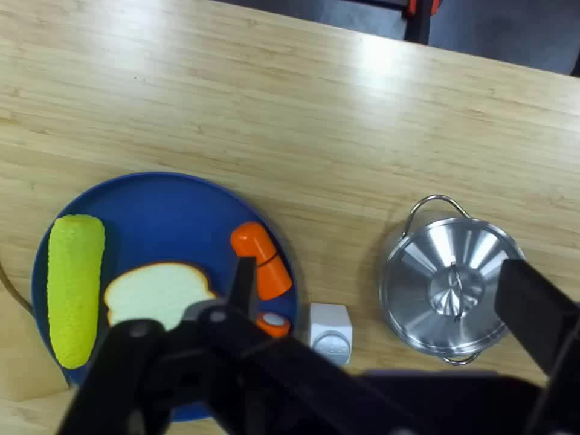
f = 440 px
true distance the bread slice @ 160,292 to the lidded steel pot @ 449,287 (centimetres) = 24.8
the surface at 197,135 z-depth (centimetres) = 38.8
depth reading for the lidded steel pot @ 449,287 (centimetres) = 35.8
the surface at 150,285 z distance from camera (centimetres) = 39.5
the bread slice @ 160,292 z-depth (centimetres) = 39.6
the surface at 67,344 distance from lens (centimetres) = 40.2
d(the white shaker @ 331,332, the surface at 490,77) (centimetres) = 25.3
